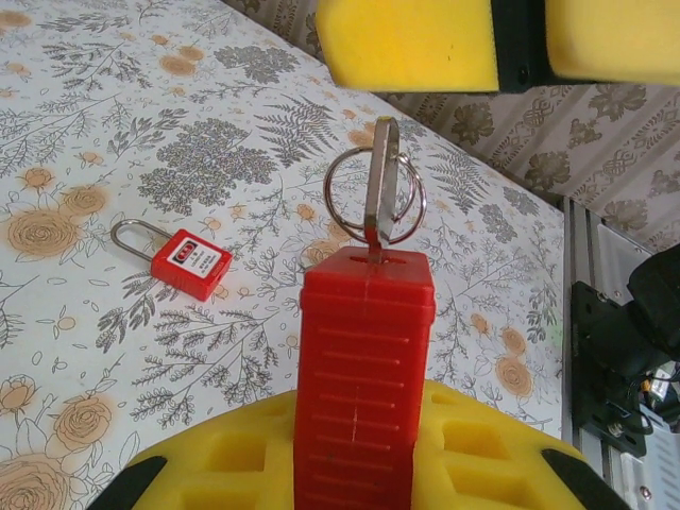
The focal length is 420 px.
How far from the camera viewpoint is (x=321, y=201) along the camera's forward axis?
42.9cm

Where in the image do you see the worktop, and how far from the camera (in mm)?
(97,138), 368 mm

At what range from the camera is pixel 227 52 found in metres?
0.55

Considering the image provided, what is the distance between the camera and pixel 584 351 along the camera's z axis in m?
0.42

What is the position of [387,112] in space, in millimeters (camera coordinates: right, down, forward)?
(65, -214, 615)

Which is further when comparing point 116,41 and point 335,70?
point 116,41

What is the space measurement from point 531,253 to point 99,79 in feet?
1.73

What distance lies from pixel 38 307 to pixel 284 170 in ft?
0.83

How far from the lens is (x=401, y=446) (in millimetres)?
64

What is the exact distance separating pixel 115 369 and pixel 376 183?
0.811 feet

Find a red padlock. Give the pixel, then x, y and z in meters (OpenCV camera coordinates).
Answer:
(368, 361), at (0.004, 0.016, 0.062)

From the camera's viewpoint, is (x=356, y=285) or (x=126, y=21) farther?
(x=126, y=21)

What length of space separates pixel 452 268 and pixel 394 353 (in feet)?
1.29

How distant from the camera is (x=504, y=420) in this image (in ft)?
0.23

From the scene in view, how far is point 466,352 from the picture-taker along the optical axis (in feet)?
1.23

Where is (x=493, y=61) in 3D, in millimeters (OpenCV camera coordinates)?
(43, -56, 118)

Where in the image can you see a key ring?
[333,206]

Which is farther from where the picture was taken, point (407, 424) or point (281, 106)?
point (281, 106)

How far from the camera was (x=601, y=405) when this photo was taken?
1.246 ft

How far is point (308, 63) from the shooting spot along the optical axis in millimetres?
620
